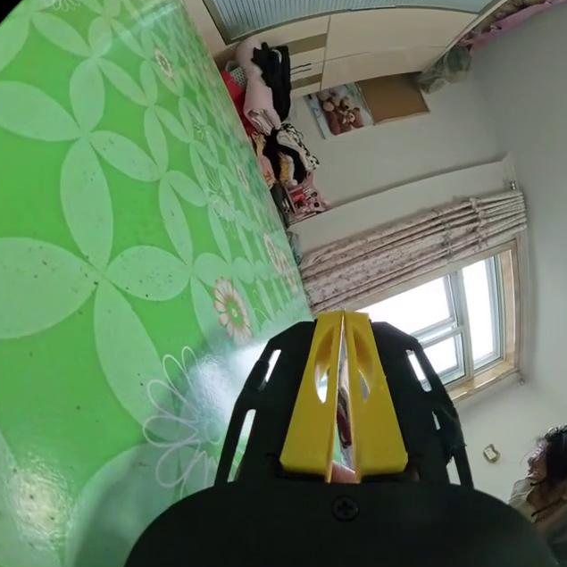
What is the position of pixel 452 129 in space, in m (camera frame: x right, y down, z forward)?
(1.551, -1.604, 1.870)

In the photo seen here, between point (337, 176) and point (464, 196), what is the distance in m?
1.255

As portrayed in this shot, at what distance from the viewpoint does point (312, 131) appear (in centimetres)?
205.7

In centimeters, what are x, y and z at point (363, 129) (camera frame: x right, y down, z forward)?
(65.8, -141.7, 199.8)

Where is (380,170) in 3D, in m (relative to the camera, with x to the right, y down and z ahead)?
(0.836, -1.055, 2.068)

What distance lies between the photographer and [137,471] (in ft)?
0.300

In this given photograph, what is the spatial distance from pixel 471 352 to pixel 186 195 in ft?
11.750

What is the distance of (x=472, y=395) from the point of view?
253.2cm

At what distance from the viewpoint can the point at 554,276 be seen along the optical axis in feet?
5.203

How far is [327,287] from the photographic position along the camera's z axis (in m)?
2.128

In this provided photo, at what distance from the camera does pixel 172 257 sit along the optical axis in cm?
20.7

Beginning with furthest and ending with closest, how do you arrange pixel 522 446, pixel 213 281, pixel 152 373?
pixel 522 446
pixel 213 281
pixel 152 373

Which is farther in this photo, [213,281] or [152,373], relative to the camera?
[213,281]

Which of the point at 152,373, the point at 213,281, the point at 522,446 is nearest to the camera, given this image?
the point at 152,373

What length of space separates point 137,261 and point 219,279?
12.4 centimetres

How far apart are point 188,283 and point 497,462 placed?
3.358 meters

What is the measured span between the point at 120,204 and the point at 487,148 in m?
3.062

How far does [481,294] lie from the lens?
2.530 metres

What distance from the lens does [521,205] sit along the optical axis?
1.766 metres

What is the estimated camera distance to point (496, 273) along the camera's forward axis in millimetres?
2365

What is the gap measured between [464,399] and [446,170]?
9.475 feet

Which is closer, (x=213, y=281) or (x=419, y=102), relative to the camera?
(x=213, y=281)

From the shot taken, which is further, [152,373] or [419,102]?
[419,102]
